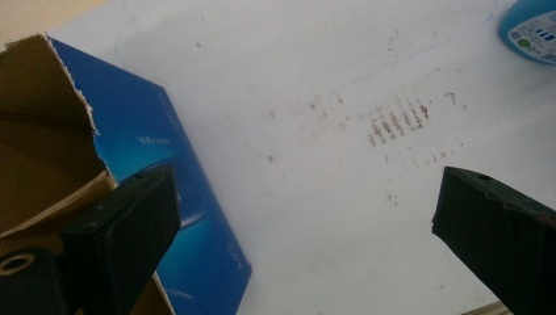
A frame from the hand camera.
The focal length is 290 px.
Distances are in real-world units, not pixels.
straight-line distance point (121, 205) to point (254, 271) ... 30.8 cm
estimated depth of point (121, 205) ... 6.8 cm
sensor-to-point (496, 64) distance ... 31.1 cm
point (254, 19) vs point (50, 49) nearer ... point (50, 49)
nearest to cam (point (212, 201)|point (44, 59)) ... point (44, 59)
